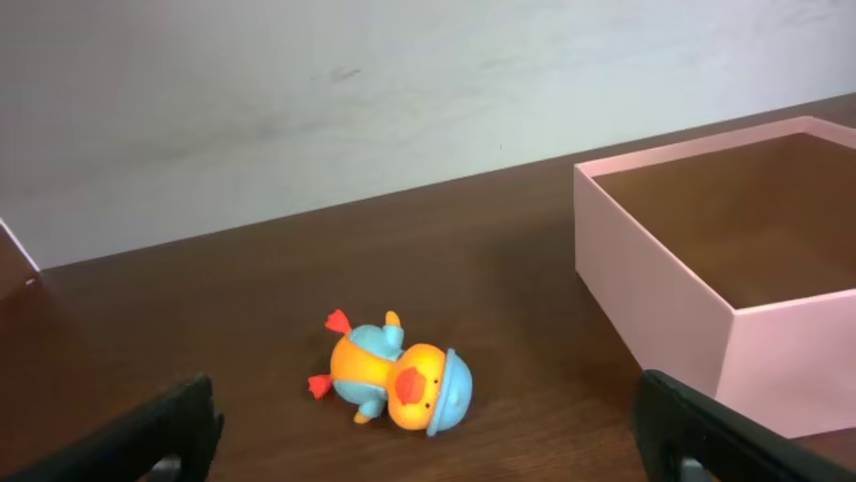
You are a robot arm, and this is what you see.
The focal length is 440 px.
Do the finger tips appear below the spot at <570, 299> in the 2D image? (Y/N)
Y
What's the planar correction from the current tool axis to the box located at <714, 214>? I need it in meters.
0.240 m to the right, 0.067 m down
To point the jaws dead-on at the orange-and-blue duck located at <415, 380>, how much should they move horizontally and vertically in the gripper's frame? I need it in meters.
0.009 m to the left, 0.123 m down
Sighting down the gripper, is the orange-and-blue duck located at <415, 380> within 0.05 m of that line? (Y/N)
N
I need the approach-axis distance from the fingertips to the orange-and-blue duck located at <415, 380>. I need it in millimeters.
133 mm
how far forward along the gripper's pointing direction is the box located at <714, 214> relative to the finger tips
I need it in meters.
0.266 m
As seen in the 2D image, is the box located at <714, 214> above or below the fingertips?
above
